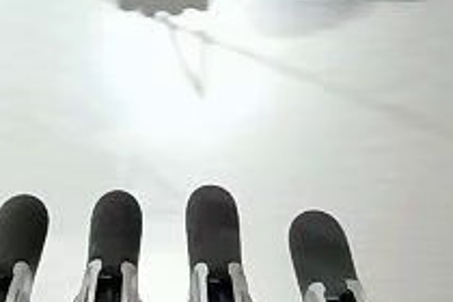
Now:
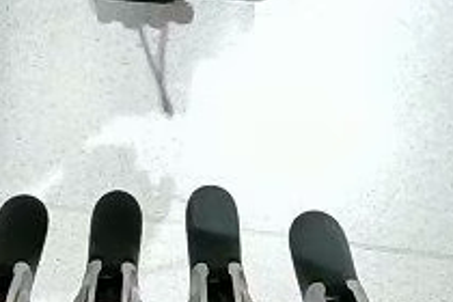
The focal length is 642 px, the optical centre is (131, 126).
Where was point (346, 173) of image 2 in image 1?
out of view
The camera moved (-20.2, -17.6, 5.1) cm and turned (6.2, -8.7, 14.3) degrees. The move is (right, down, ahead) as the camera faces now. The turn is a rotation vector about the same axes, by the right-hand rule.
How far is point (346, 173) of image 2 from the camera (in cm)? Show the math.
Same point in image 1: out of view, so can't triangulate
Estimated depth ~ 54.3 cm
